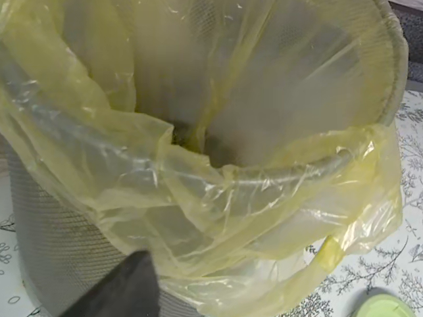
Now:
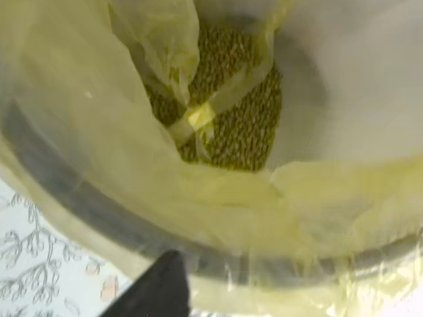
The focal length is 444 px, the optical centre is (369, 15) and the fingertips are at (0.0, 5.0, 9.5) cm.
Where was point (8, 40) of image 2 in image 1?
out of view
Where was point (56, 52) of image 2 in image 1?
[31, 22]
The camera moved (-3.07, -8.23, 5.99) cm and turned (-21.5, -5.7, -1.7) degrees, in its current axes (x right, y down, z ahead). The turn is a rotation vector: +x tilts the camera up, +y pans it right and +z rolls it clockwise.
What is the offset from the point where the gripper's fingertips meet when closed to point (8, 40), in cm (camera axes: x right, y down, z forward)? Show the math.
Same point in image 1: out of view, so can't triangulate
Depth ~ 11.3 cm
Right of the camera = (x - centre x) * depth / focal length = (8 - 369) * 11.3 / 444 = -9.2 cm
Down from the camera = (y - centre y) * depth / focal length = (40 - 15) * 11.3 / 444 = 0.6 cm
From the fingertips = (right, down, depth) - fingertips = (-9.2, 0.6, 11.3) - (0.0, 5.0, 9.5) = (-9.2, -4.4, 1.8) cm
Would the fingertips close on that exact spot? no
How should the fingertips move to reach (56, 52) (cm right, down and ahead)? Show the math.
Same point in image 1: (31, 22)
Lens distortion: small
Corrected for the turn = (31, 22) rotated by (21.5, 5.7, 1.7) degrees = (79, -156)
Parallax in y = -156 - 52 = -208 px
Pixels from centre = -156 - 15 = -171 px
Depth = (focal length * move down - pixels from centre * move ahead) / parallax = (444 * (-8.23) - (-171) * 5.99) / (-208) = (-3654.12 - (-1024.29)) / (-208) = -2629.83 / (-208) = 12.6 cm
Right of the camera = (x - centre x) * depth / focal length = (56 - 369) * 12.6 / 444 = -8.9 cm
Down from the camera = (y - centre y) * depth / focal length = (52 - 15) * 12.6 / 444 = 1.1 cm
From the fingertips = (right, down, depth) - fingertips = (-8.9, 1.1, 12.6) - (0.0, 5.0, 9.5) = (-8.9, -3.9, 3.1) cm
Would the fingertips close on that exact spot? no
